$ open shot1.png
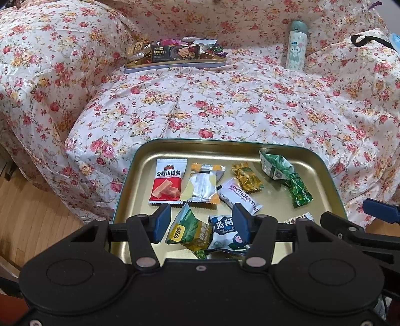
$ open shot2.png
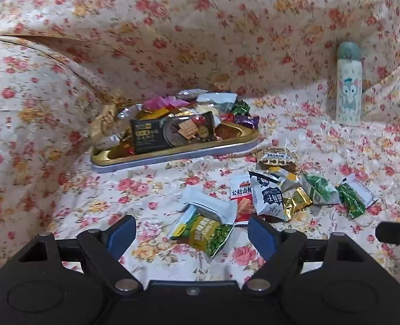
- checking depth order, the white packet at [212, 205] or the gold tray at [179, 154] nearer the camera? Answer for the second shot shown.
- The white packet
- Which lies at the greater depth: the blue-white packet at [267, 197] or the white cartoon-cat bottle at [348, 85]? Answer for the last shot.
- The white cartoon-cat bottle
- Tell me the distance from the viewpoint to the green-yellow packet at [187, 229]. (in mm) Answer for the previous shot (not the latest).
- 193 mm
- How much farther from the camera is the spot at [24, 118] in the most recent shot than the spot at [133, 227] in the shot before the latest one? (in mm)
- 177 mm
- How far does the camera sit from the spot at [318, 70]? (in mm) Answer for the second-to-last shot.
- 496 mm
